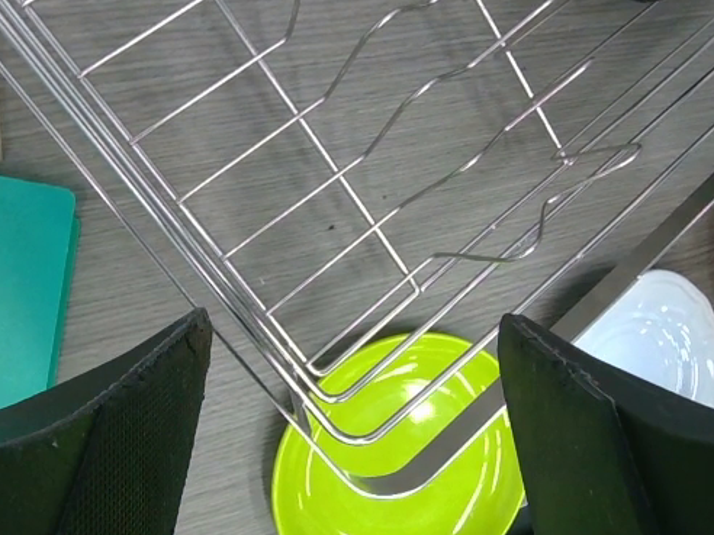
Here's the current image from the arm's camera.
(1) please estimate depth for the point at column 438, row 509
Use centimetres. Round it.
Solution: 33 cm
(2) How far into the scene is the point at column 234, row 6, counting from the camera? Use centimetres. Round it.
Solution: 27 cm
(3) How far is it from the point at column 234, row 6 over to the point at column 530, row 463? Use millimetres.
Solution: 240 mm
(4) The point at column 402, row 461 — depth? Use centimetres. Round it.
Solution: 31 cm
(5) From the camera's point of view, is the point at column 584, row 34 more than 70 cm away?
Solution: No
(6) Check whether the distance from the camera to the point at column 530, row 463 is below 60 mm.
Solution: No
